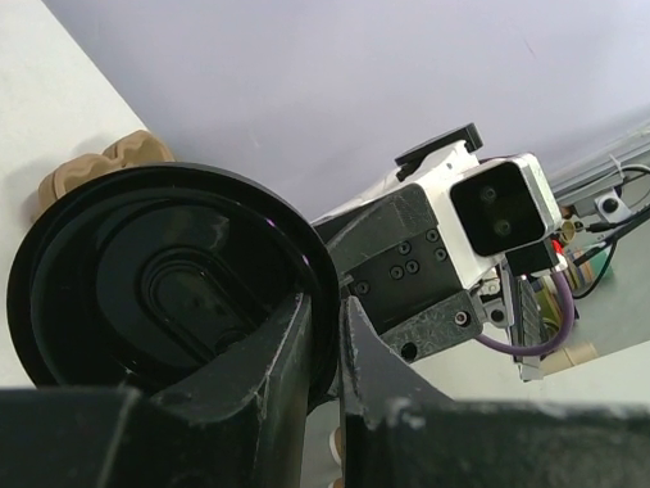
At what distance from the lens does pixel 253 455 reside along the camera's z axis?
6.2cm

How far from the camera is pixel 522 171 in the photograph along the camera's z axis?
233mm

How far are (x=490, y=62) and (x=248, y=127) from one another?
1.251 feet

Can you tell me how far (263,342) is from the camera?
0.336 ft

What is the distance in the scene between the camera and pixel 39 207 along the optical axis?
0.523 m

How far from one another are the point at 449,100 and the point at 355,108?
5.68 inches

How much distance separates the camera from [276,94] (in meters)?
0.770

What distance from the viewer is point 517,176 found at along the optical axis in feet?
0.765

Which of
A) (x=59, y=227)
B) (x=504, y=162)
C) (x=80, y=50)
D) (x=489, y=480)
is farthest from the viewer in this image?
(x=80, y=50)

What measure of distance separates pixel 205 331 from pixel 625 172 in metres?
0.850

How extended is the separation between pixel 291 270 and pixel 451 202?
5.15 inches

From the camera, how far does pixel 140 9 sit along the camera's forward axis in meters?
0.708

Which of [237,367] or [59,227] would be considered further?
[59,227]

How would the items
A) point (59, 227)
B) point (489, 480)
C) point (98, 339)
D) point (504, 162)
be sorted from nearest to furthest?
point (489, 480) → point (59, 227) → point (98, 339) → point (504, 162)

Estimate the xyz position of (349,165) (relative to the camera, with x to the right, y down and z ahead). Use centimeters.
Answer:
(4.1, -13.0, 83.3)

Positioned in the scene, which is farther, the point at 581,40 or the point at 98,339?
the point at 581,40

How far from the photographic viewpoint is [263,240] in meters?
0.148

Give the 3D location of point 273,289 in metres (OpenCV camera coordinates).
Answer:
(-0.016, 0.014, 0.155)

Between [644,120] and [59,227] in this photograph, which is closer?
[59,227]

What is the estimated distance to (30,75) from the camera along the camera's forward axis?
0.594m

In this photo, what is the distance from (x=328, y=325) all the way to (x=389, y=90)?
26.48 inches

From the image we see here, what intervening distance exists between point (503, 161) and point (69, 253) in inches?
7.37

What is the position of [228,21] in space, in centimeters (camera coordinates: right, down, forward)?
(-13.5, -31.3, 71.2)
